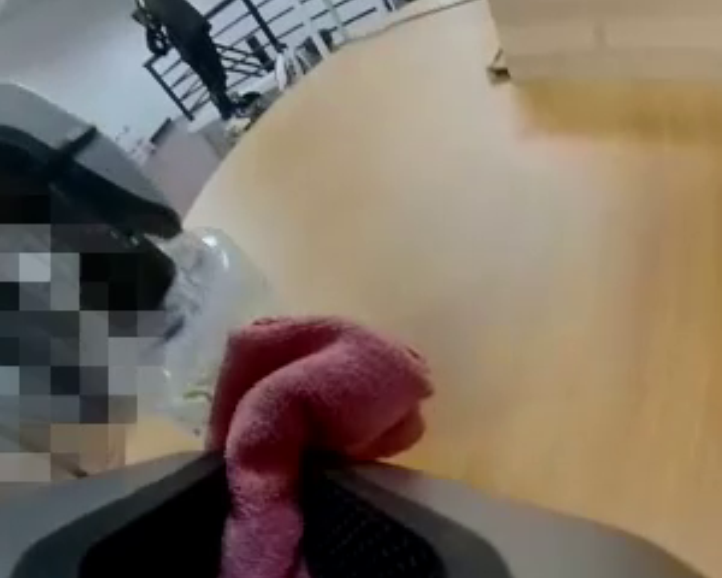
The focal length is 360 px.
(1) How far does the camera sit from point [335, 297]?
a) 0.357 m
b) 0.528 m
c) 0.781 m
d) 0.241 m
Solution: d)
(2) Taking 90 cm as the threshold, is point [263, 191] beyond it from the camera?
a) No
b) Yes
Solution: a)
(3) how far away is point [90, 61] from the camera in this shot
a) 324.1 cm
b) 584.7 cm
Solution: a)
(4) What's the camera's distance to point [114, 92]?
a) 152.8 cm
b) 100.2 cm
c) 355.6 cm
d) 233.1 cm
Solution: c)
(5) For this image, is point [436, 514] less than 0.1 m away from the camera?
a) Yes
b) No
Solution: a)
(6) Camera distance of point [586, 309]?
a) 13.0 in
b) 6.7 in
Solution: b)
